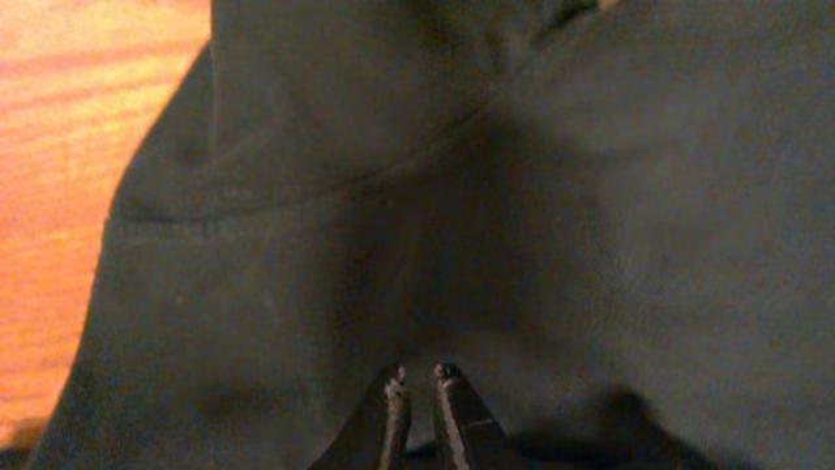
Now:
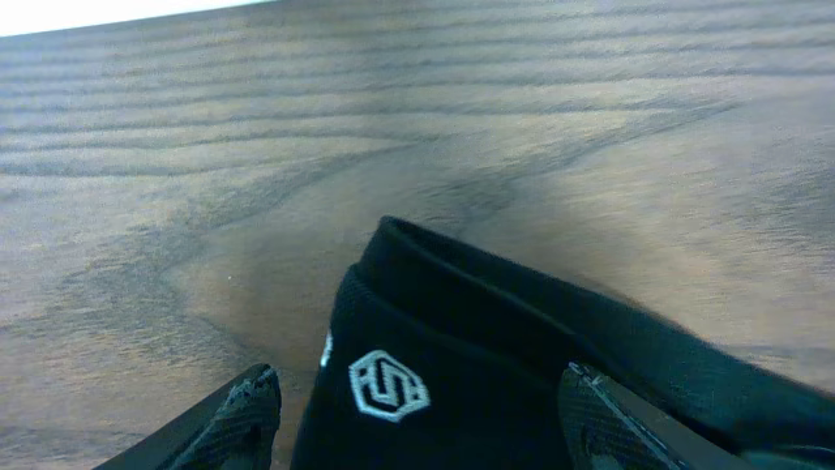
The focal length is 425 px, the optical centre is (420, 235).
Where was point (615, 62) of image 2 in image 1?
out of view
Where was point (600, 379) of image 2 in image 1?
on the gripper
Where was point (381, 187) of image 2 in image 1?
out of view
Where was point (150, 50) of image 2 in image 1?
out of view
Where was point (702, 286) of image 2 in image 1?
out of view
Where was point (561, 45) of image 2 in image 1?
out of view
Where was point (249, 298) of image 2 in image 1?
out of view
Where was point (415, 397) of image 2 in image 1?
out of view
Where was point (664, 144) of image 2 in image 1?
out of view
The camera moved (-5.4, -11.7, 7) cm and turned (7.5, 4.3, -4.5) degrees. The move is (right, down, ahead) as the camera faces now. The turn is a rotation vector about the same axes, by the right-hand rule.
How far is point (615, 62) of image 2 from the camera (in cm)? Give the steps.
Match in image 1: out of view, so can't triangulate
Estimated depth ~ 14.0 cm
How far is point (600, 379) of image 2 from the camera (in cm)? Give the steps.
Match in image 1: it moves with the camera, so can't triangulate
Estimated depth ~ 8.8 cm
